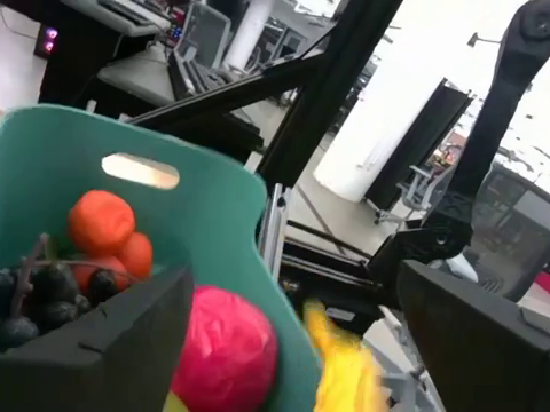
Camera distance of the point at 517,250?
=> 147.7 centimeters
Camera distance of the point at 354,42?
=> 33.1 centimeters
Camera distance of the point at 471,291?
=> 8.5 centimeters
Camera distance of the point at 399,164?
=> 420.1 centimeters
Camera distance of the point at 163,350?
=> 8.1 centimeters
Camera distance of the point at 44,339?
=> 6.1 centimeters
Could you tell me how far apart the point at 471,291 and the point at 44,339 really are?
=> 8.7 centimeters
